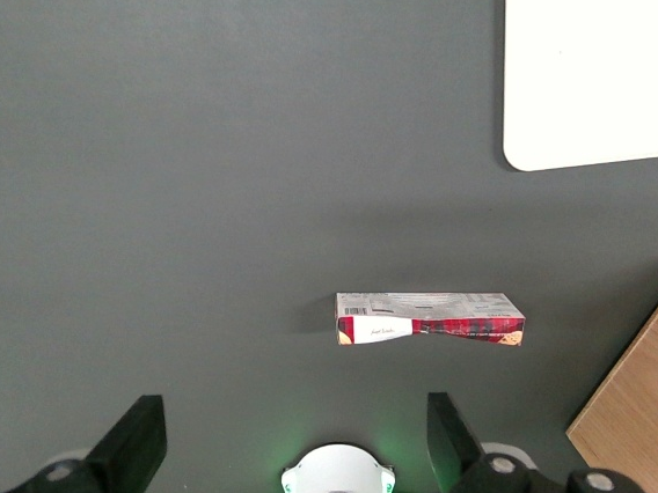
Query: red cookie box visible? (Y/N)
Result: Y
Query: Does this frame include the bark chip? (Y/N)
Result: N
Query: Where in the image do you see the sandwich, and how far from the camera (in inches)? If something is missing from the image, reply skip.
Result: skip
